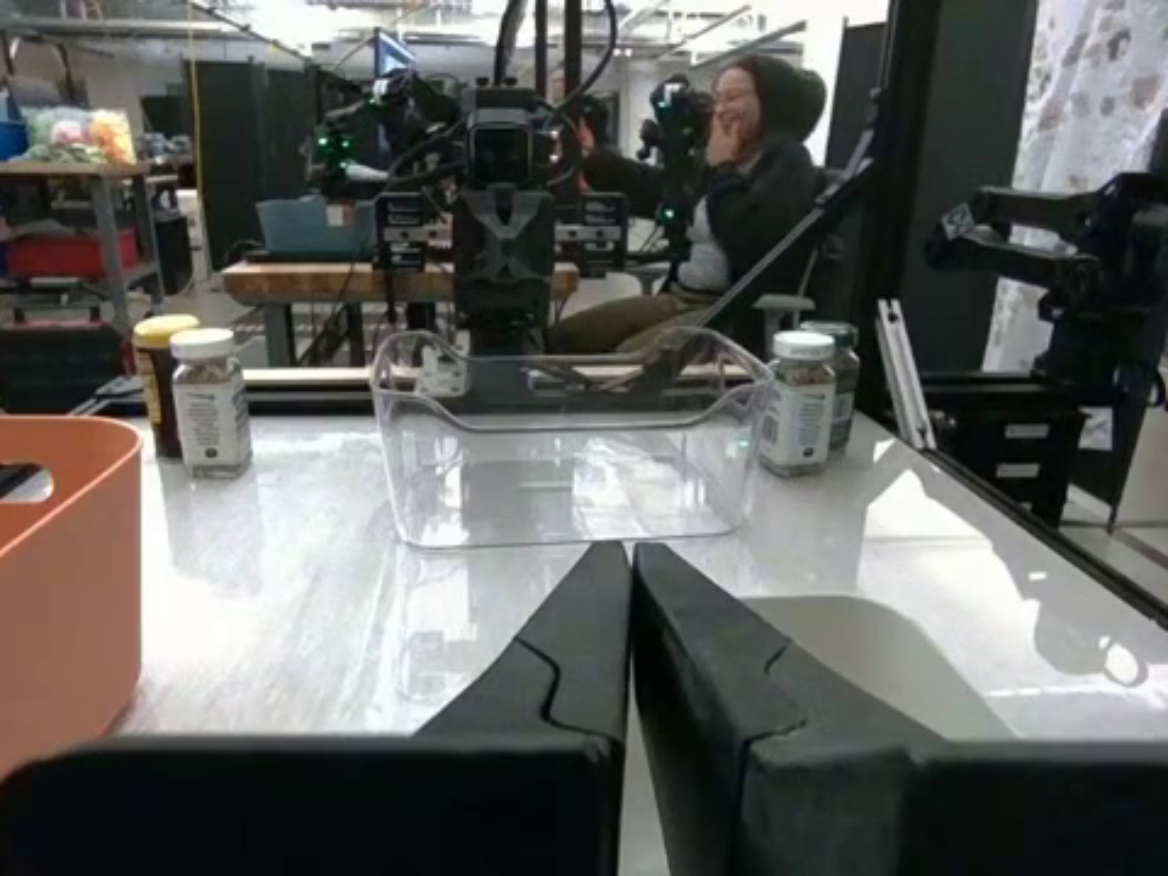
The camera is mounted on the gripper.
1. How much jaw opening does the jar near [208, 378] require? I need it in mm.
The true width of the jar near [208, 378] is 47 mm.
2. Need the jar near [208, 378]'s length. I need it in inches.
At its longest, the jar near [208, 378] measures roughly 4.4 in.
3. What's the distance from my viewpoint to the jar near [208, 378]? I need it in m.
From the viewpoint of this photo, the jar near [208, 378] is 0.577 m away.
